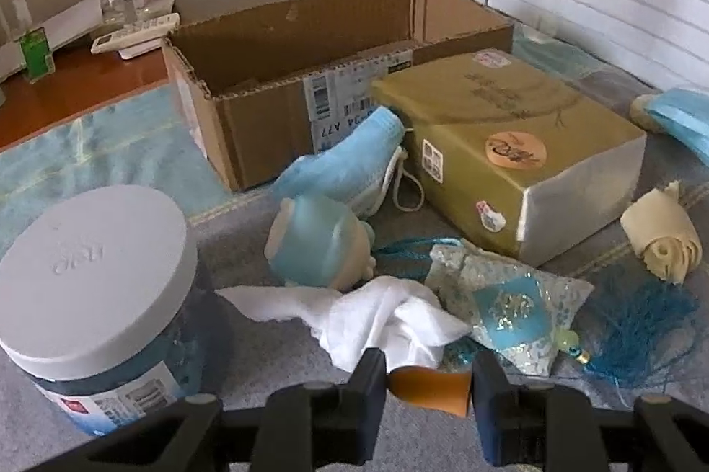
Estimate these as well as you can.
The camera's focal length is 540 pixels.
> how long is the cardboard box at [522, 161]
[1] 15.7 cm
[2] 9.7 cm
[1]
> How far does the camera sit from the cardboard box at [522, 161]?
[1] 24.5 cm
[2] 64.3 cm
[3] 39.7 cm
[1]
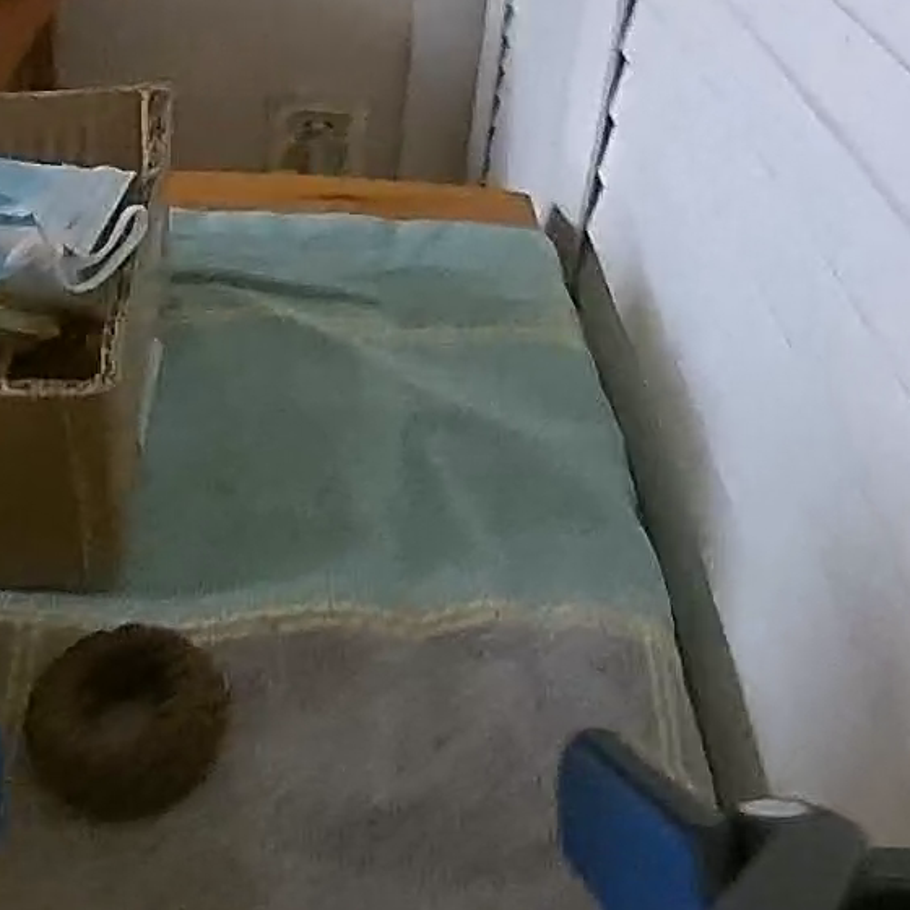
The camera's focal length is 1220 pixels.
> How far does the camera sit from the brown scrunchie at [129, 714]?
[1] 24.5 cm
[2] 109.4 cm
[3] 51.8 cm
[4] 230.9 cm
[1]
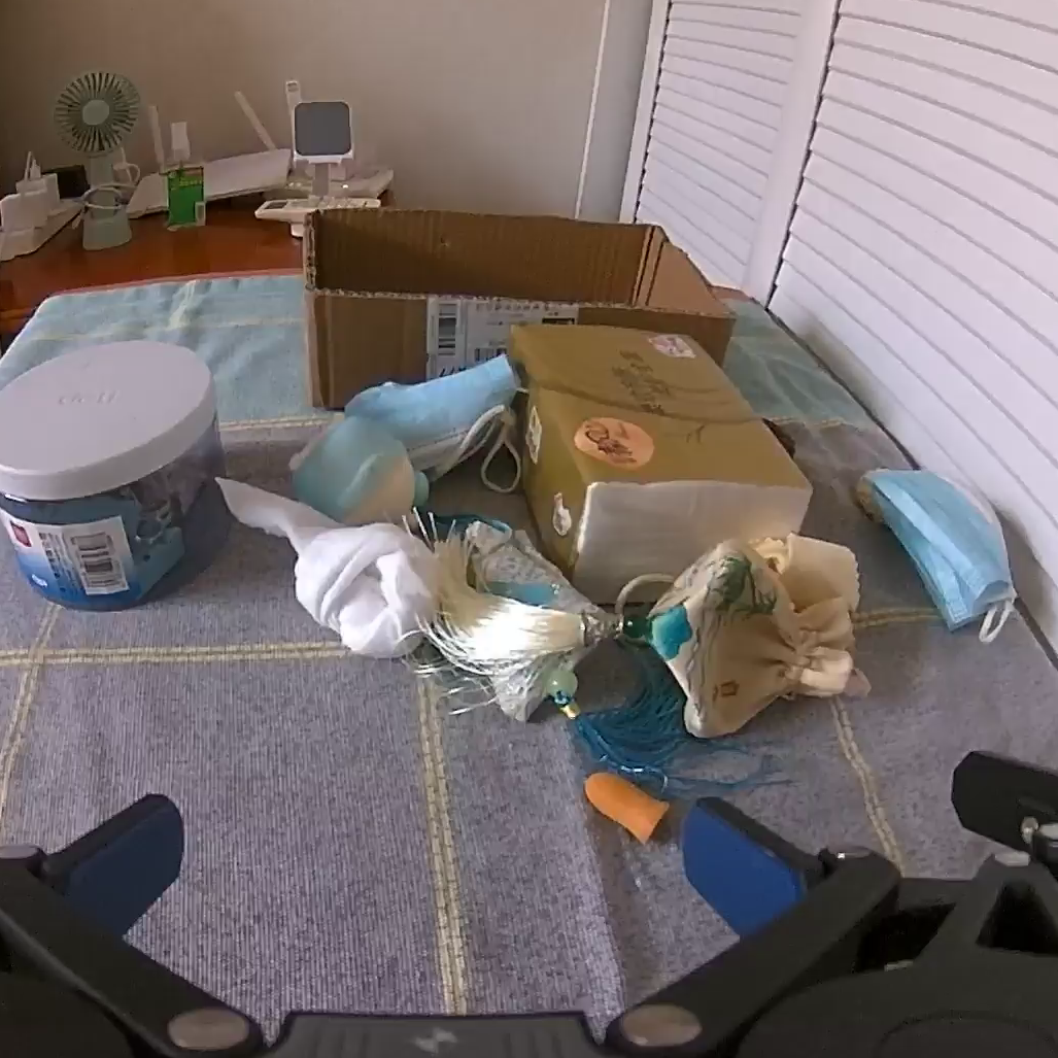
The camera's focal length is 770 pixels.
> How far does the camera sit from the small blue plush at [353, 475]?
[1] 28.5 cm
[2] 41.9 cm
[1]
